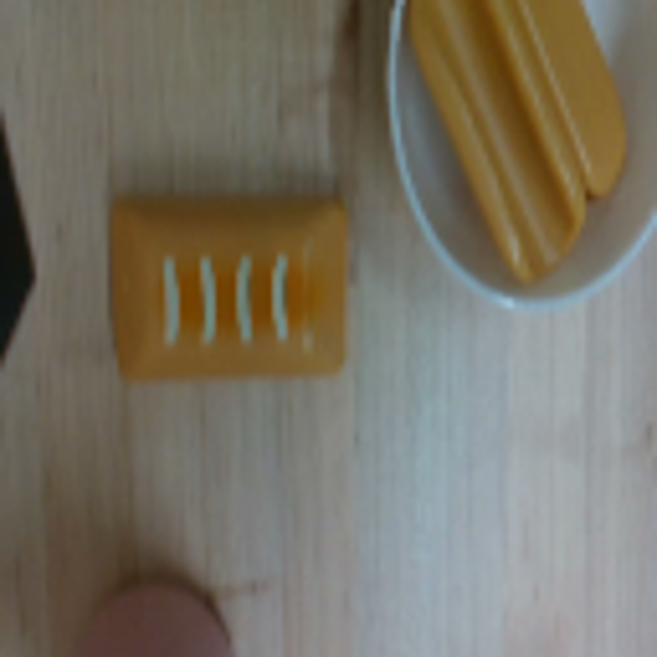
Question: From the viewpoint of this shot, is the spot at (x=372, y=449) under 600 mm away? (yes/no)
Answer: Yes

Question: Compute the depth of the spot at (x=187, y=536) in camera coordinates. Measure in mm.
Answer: 288 mm

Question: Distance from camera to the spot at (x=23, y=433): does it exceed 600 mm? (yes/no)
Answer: No

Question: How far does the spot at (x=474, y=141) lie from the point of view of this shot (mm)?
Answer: 255 mm

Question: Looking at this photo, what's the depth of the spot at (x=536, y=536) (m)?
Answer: 0.291 m

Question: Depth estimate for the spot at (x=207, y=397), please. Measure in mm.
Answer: 280 mm

